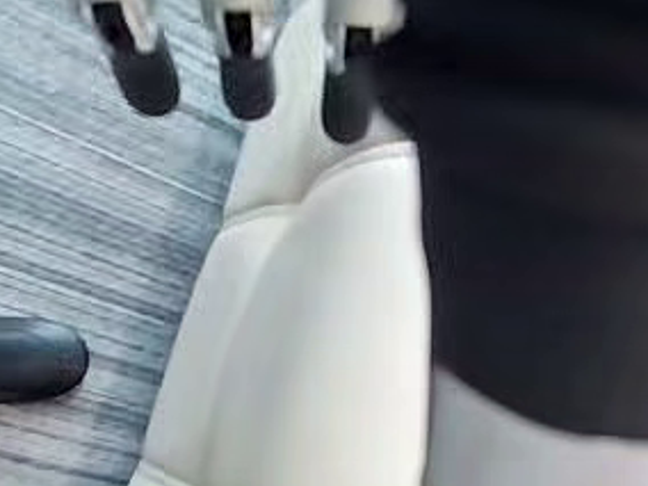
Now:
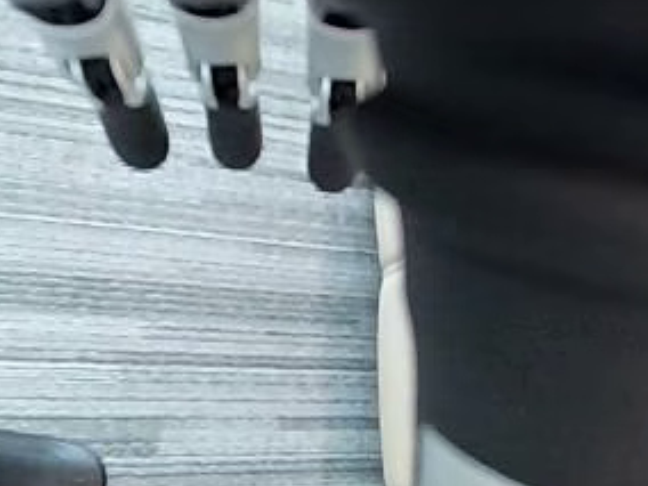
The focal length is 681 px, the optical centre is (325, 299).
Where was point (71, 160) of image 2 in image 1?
out of view
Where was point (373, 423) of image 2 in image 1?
[161, 378]
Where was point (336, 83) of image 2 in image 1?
moved
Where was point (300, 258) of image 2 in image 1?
[139, 184]
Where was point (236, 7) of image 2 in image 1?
moved
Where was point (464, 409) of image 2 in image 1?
on the gripper
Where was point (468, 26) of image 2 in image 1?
on the gripper
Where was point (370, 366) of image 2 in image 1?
[179, 319]
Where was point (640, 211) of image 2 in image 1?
on the gripper
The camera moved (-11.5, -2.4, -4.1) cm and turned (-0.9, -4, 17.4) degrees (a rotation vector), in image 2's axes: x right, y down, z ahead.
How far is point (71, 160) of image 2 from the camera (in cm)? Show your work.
Same point in image 1: out of view, so can't triangulate
Estimated depth ≈ 56.5 cm
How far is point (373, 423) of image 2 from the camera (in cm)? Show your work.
Same point in image 1: (161, 378)
Lens distortion: small
With the camera's turn undone = (161, 378) rotated by (0.9, 4, -17.4) degrees = (239, 404)
Shift in x = 239 − 373 = -134 px
Pixels from centre = 239 − 325 = -86 px
Depth = (focal length × move right − pixels from centre × move ahead) / shift = (681 × (-11.5) − (-86) × (-4.1)) / (-134) = (-7831.5 − 352.6) / (-134) = -8184.1 / (-134) = 61.1 cm
